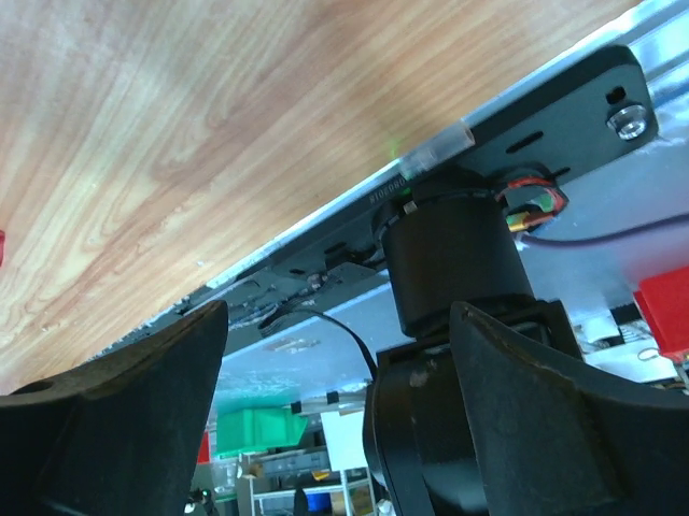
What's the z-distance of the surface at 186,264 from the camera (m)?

0.245 m

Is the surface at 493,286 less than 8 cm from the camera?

no

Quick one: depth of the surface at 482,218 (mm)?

194 mm

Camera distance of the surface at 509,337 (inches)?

4.2 in

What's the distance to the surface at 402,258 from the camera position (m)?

0.187 m

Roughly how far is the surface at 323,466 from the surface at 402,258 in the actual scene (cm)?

438.7 cm

